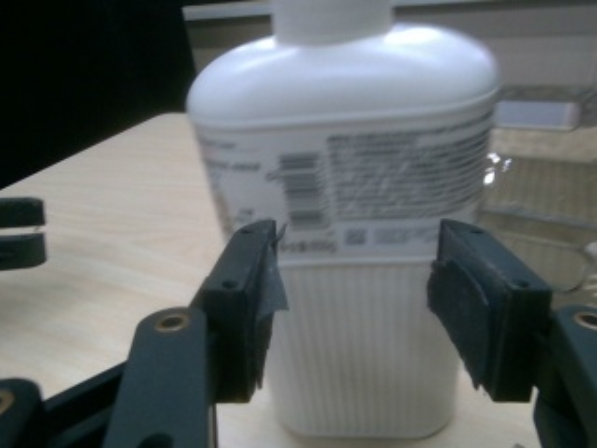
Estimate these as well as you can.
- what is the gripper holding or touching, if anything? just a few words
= looks like it's gripping the white bottle
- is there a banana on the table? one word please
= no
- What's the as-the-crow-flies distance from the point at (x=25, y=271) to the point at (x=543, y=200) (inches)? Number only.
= 18.6
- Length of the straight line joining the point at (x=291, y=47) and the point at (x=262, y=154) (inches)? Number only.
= 1.3
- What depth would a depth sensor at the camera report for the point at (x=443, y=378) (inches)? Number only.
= 7.0
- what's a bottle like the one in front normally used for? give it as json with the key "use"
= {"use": "holding and pouring liquids"}
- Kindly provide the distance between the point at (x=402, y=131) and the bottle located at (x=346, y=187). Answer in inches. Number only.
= 1.0
